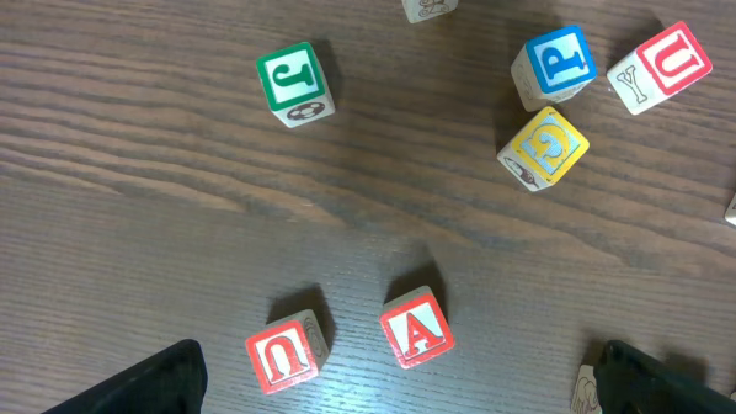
### Is the block @ 668,62's pixel x-coordinate greater than half the image width?
Yes

### Reading the photo as a north-up map, which of the wooden cube @ 548,147 or the block @ 668,62 would you reach first when walking in from its northern edge?
The block

### If the gripper needs to reach the block @ 668,62, does it go left or right from the camera's viewpoint?
Right

### If the camera rolled a half turn around its lens axis, which side of the image would the wooden cube @ 548,147 be on, left or right?
Left

### With col = 1 - int(2 * x / width), which index would the wooden cube @ 548,147 get, column 1 or column 0?
Column 0

